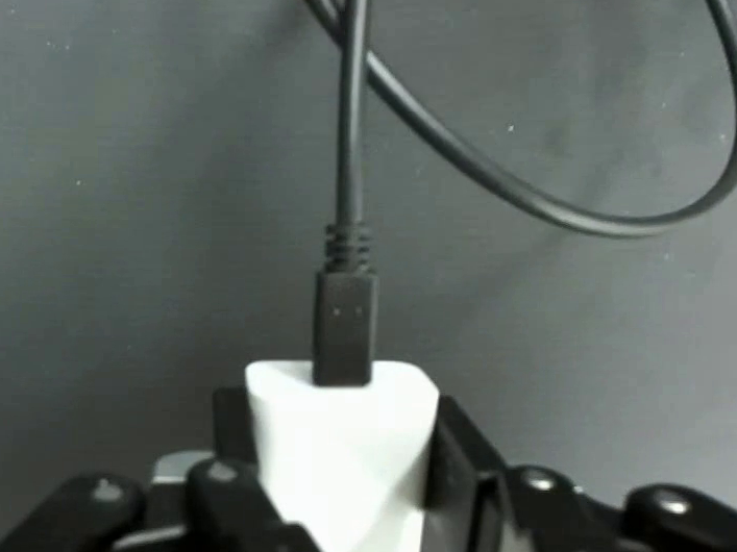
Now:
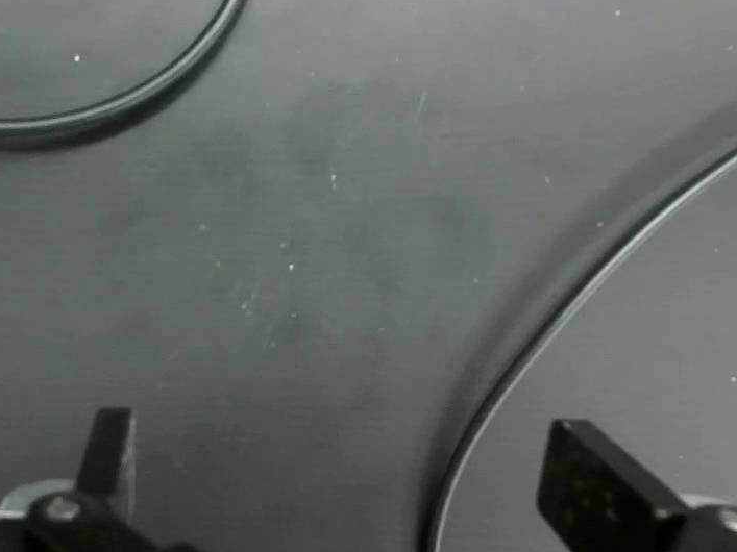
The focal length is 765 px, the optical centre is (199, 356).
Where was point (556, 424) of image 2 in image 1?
on the gripper
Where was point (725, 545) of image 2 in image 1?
on the gripper
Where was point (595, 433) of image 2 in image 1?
on the gripper
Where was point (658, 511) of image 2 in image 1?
on the gripper
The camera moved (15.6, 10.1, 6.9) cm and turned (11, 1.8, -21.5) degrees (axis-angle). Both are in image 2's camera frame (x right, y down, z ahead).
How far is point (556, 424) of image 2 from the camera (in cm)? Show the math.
Same point in image 1: it moves with the camera, so can't triangulate
Depth by eye ≈ 15.7 cm
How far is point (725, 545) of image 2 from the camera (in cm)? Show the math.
Same point in image 1: it moves with the camera, so can't triangulate
Depth by eye ≈ 10.8 cm
